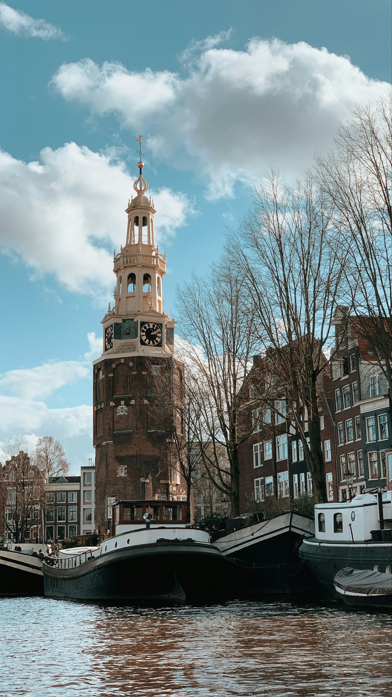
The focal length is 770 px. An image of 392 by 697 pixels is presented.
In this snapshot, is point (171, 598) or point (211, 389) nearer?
point (171, 598)

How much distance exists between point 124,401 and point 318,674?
59.7m

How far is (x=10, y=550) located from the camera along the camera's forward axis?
4619cm

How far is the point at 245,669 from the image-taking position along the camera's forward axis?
523 inches

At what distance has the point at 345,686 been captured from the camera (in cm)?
1150

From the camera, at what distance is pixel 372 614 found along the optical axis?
20312 millimetres

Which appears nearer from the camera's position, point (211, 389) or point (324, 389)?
point (211, 389)

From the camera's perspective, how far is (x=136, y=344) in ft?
239

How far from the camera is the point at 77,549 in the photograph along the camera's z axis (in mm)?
40156

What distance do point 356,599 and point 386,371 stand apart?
8531 mm

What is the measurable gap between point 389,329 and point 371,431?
23297 millimetres

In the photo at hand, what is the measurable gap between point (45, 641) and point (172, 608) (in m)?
7.43

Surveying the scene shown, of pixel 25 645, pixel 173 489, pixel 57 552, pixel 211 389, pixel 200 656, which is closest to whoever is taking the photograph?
pixel 200 656

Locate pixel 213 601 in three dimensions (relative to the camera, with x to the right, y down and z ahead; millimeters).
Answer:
(624, 9270, 28094)

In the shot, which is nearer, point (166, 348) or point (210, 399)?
point (210, 399)

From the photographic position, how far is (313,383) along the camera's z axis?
30.4 metres

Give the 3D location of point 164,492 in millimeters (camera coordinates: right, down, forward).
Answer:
(-2920, 13330, 71062)

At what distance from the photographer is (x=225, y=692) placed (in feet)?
37.6

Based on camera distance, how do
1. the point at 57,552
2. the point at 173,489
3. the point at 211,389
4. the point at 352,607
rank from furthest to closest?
the point at 173,489 > the point at 57,552 > the point at 211,389 > the point at 352,607

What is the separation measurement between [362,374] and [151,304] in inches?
1223

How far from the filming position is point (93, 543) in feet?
162

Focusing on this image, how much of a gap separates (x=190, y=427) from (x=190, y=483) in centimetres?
586

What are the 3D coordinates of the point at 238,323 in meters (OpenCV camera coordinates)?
(2.13, -1.24, 38.12)
